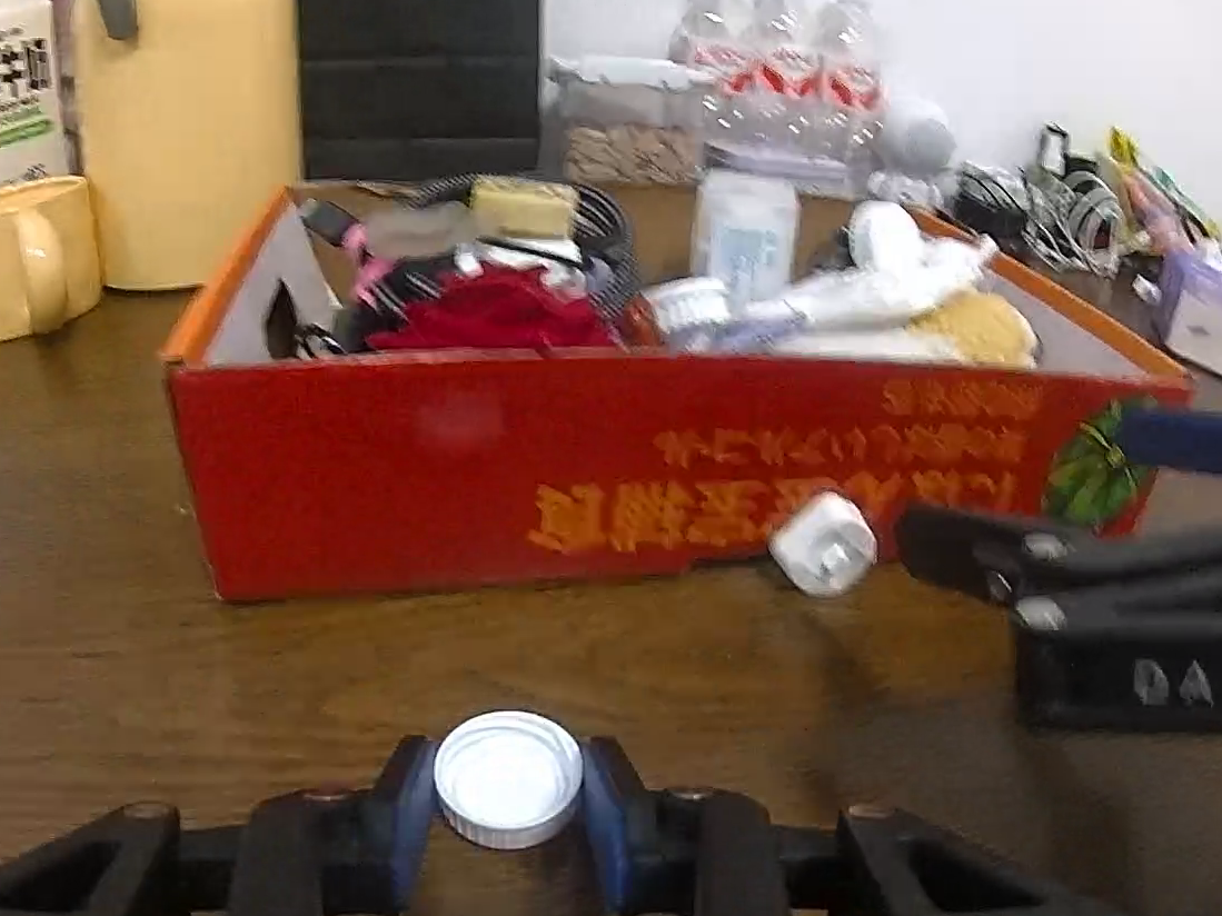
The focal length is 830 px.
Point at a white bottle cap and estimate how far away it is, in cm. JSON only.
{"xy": [509, 795], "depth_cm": 14.3}
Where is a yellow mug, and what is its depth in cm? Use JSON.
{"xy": [17, 255], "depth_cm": 35.9}
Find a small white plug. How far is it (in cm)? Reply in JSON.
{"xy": [824, 544], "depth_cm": 21.9}
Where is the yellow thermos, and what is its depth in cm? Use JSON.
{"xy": [185, 55], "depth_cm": 36.5}
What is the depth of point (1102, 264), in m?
0.639
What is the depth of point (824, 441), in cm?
20.5
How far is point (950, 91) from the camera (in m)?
0.636
